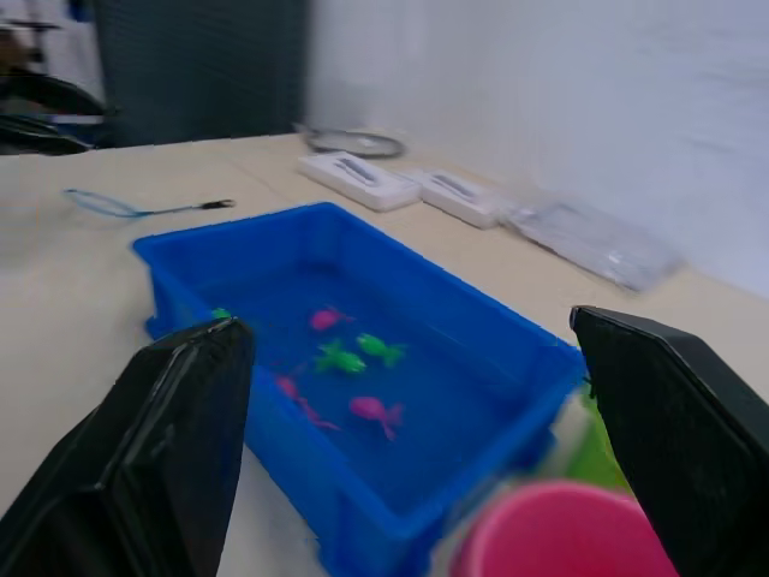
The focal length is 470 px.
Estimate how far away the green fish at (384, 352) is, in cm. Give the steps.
Real size ≈ 3.7 cm
Edges: (358, 344), (401, 358)
Size in pixels = sqrt((401 - 358)^2 + (358 - 344)^2) = 45 px
Depth = focal length * real size / size in pixels = 470 * 3.7 / 45 = 38.6 cm
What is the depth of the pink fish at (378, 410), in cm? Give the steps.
Real size ≈ 3.3 cm
Edges: (360, 396), (398, 425)
Size in pixels = sqrt((398 - 360)^2 + (425 - 396)^2) = 48 px
Depth = focal length * real size / size in pixels = 470 * 3.3 / 48 = 32.3 cm
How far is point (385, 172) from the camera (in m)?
0.759
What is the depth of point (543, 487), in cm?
18.8
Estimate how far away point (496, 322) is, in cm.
35.3
